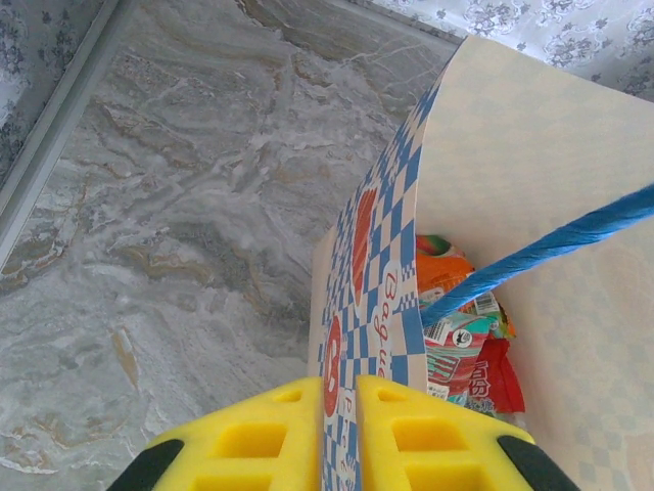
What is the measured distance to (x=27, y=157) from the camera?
0.373 meters

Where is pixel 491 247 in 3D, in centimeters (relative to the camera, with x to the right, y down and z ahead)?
(13.8, 0.1, 34.8)

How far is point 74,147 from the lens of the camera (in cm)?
36.2

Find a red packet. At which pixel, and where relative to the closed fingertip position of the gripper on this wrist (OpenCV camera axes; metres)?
(497, 385), offset (0.125, 0.071, 0.213)

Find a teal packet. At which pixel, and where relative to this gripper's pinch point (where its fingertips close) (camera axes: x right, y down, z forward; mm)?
(460, 343), offset (79, 26, 159)

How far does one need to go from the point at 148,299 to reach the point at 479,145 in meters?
0.286

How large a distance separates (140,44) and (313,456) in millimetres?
462

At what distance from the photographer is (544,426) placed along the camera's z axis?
316 mm

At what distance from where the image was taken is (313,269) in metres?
0.373

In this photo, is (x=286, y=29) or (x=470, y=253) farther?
(x=286, y=29)

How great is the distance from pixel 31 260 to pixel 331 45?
0.375 m

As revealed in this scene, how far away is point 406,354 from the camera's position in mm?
117

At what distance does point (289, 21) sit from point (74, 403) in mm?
437

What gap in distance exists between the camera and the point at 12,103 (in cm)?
36.9

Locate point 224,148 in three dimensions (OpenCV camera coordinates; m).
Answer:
(-0.107, -0.096, 0.396)

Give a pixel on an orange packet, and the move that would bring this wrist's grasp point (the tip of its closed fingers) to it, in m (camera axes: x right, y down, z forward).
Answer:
[450, 271], offset (0.096, -0.014, 0.238)

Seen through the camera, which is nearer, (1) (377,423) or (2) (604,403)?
(1) (377,423)

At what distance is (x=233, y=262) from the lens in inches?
14.47

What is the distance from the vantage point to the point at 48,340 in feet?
1.036

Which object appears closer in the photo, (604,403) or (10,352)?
(604,403)
